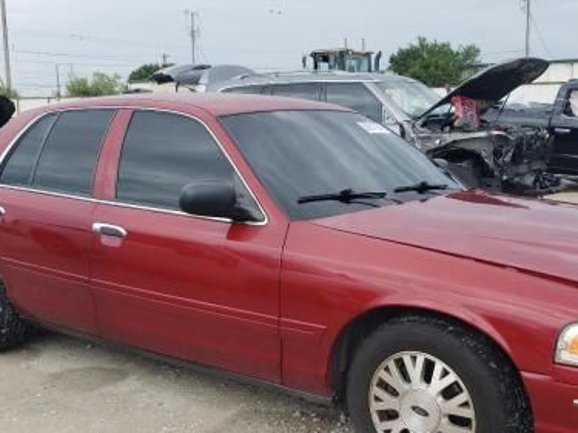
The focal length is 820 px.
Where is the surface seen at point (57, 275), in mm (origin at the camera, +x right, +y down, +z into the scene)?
(-1211, 311, 4410)

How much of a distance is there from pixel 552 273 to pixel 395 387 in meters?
0.75

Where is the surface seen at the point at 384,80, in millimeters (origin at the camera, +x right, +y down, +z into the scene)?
(1332, -1878, 11486)

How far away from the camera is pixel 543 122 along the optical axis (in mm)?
12655

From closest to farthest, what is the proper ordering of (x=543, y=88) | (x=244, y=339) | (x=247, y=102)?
(x=244, y=339)
(x=247, y=102)
(x=543, y=88)

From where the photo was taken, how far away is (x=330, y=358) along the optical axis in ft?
11.0

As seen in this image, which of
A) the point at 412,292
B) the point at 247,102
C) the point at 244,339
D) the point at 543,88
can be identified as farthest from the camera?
the point at 543,88

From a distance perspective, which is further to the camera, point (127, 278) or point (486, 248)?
point (127, 278)

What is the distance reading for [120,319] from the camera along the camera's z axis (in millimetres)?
4128

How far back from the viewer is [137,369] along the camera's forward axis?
472 centimetres

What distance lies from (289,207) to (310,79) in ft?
26.7

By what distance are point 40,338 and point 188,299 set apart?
1.99 meters

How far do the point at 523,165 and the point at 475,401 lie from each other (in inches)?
297

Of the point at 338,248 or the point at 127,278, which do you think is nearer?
the point at 338,248

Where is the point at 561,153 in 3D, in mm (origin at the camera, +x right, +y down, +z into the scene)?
(4200, -979, 12469)

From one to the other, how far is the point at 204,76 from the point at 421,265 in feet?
40.7

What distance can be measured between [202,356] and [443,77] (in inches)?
2275

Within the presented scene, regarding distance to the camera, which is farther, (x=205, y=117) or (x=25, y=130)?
(x=25, y=130)

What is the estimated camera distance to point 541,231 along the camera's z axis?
329cm

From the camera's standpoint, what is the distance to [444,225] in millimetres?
3396

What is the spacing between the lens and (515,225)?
339cm

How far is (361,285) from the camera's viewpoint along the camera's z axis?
3186mm

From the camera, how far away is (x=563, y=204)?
402 centimetres
